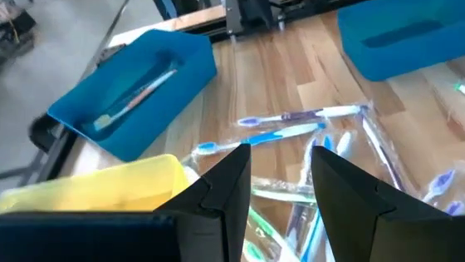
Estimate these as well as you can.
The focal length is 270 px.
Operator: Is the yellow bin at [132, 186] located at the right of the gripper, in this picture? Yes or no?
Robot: no
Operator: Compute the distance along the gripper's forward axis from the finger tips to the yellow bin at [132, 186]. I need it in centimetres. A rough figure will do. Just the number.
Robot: 21
